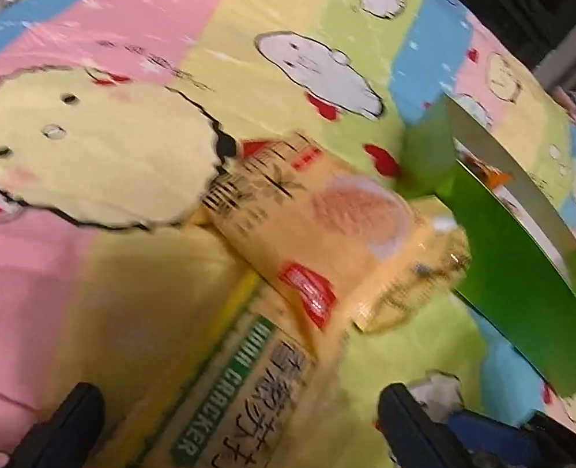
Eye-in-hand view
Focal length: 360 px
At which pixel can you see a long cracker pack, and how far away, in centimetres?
(222, 420), 9.2 cm
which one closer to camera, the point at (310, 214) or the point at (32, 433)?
the point at (32, 433)
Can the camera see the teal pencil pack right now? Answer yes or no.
no
